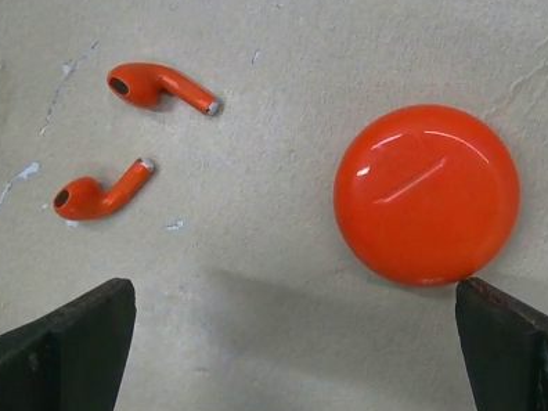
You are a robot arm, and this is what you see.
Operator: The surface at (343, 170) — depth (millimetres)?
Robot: 149 millimetres.
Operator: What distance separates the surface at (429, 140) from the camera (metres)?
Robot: 0.140 metres.
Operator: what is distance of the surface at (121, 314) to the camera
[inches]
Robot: 5.5 inches.
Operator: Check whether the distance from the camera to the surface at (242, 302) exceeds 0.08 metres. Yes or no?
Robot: Yes.
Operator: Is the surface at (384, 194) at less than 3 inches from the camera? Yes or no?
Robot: No.
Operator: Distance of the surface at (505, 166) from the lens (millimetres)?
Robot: 137 millimetres.
